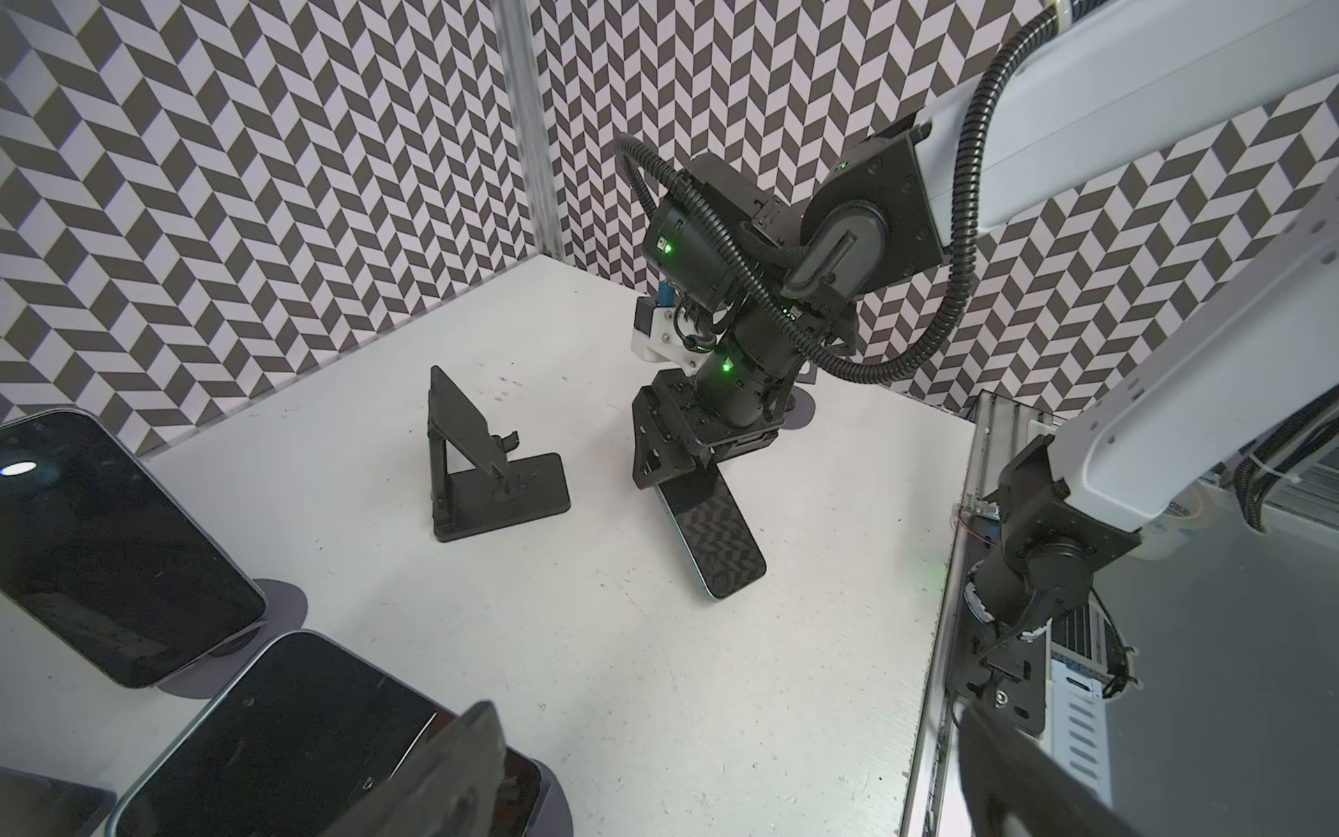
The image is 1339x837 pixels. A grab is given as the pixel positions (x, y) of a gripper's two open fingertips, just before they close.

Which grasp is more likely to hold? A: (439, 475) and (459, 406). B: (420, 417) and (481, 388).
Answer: B

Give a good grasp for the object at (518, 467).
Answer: [[402, 434], [490, 405]]

